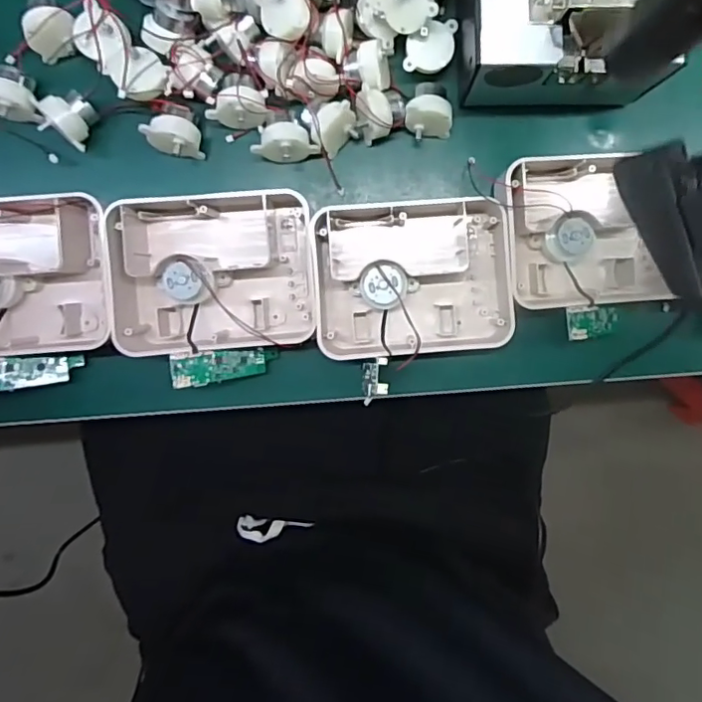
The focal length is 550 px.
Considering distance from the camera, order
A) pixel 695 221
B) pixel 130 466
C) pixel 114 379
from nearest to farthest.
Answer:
pixel 695 221
pixel 114 379
pixel 130 466

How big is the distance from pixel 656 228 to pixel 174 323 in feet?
1.01

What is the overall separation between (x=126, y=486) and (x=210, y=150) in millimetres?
348

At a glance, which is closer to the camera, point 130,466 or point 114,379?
point 114,379

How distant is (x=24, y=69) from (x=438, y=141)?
284 mm

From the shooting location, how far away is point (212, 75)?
0.36m

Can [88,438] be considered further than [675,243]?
Yes

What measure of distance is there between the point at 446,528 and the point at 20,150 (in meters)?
0.47

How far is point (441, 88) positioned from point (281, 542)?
390mm

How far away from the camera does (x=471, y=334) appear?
1.258 feet

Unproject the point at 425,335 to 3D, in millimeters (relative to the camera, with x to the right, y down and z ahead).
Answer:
(55, -13, 389)

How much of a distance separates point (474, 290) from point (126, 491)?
15.65 inches

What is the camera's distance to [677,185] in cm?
21.2

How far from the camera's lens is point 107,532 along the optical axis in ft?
1.91

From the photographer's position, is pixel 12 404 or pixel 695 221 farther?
pixel 12 404

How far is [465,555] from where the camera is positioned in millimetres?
485

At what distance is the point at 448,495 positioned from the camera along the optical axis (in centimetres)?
50.1

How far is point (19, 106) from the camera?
37.1cm

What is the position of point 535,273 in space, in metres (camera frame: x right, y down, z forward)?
(0.133, -0.056, 0.377)

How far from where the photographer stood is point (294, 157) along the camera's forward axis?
0.36 metres

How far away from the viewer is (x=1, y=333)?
1.311 ft

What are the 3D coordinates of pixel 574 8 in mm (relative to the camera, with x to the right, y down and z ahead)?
(121, -186, 266)

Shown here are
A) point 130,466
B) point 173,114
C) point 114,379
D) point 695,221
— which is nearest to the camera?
point 695,221
